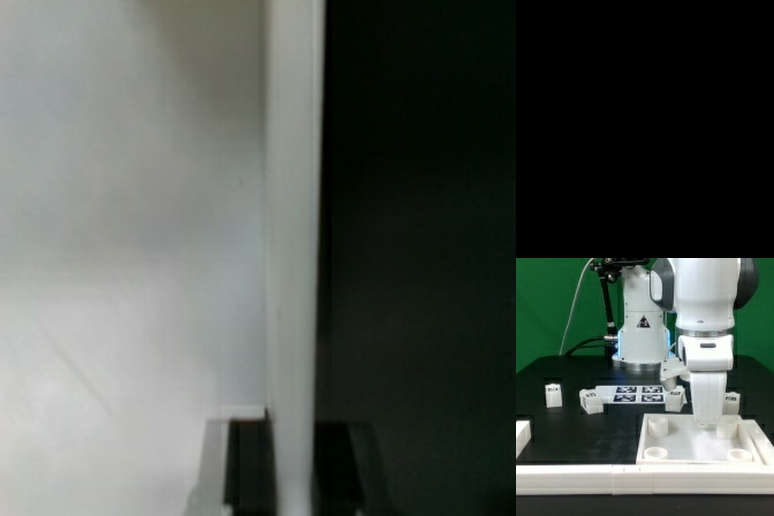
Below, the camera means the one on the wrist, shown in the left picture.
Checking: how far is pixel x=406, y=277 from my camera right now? Around 9.9cm.
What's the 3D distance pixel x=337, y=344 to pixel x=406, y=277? Around 2.1cm.
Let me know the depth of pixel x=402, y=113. Around 9.0cm.
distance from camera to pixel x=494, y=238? Around 9.9cm.
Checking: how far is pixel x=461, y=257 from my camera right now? Around 9.9cm.
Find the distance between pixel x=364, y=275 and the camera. Around 9.8cm.
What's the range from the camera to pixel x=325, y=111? Around 9.4cm.
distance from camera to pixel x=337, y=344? Around 10.3cm.
